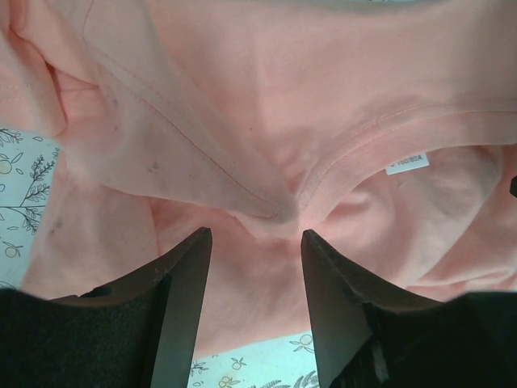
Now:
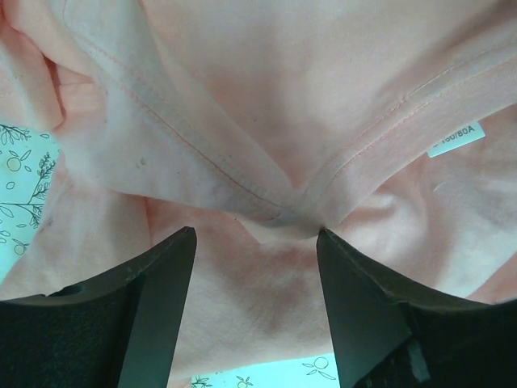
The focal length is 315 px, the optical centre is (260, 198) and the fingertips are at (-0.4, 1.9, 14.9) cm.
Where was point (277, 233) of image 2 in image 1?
[272, 229]
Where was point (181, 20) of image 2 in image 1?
[186, 38]
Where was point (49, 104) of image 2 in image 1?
[54, 110]
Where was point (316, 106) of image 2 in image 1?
[304, 117]
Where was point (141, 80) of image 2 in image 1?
[160, 94]
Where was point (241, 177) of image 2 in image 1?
[245, 181]
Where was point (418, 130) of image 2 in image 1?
[382, 150]
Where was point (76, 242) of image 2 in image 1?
[89, 241]
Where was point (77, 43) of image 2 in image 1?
[93, 56]
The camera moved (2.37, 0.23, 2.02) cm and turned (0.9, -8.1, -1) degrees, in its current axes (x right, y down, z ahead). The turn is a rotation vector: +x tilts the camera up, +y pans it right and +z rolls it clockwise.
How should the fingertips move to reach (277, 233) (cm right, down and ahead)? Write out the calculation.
Same point in image 1: (272, 229)
Lens distortion: small
Without the rotation = (272, 229) rotated by (-0.9, 8.1, 1) degrees = (317, 235)
Shift in x = 317 - 277 = 40 px
Pixels from centre = 317 - 260 = 57 px
Depth = (focal length × move right - pixels from centre × move ahead) / shift = (315 × 2.37 - 57 × 2.02) / 40 = (746.55 - 115.14) / 40 = 631.41 / 40 = 15.8 cm
Right of the camera = (x - centre x) × depth / focal length = (277 - 260) × 15.8 / 315 = 0.9 cm
Down from the camera = (y - centre y) × depth / focal length = (233 - 198) × 15.8 / 315 = 1.8 cm
From the fingertips = (right, down, depth) - fingertips = (0.9, 1.8, 15.8) - (-0.4, 1.9, 14.9) = (1.3, -0.1, 0.9) cm
If I closed now, would that point be between the fingertips? maybe
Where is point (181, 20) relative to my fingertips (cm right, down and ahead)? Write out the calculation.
Same point in image 1: (186, 38)
Lens distortion: small
Without the rotation = (186, 38) rotated by (-0.9, 8.1, 1) degrees = (235, 47)
Shift in x = 235 - 181 = 54 px
Pixels from centre = 235 - 260 = -25 px
Depth = (focal length × move right - pixels from centre × move ahead) / shift = (315 × 2.37 - (-25) × 2.02) / 54 = (746.55 - (-50.5)) / 54 = 797.05 / 54 = 14.8 cm
Right of the camera = (x - centre x) × depth / focal length = (181 - 260) × 14.8 / 315 = -3.7 cm
Down from the camera = (y - centre y) × depth / focal length = (20 - 198) × 14.8 / 315 = -8.4 cm
From the fingertips = (right, down, depth) - fingertips = (-3.7, -8.4, 14.8) - (-0.4, 1.9, 14.9) = (-3.3, -10.3, -0.1) cm
If I closed now, would that point be between the fingertips? no
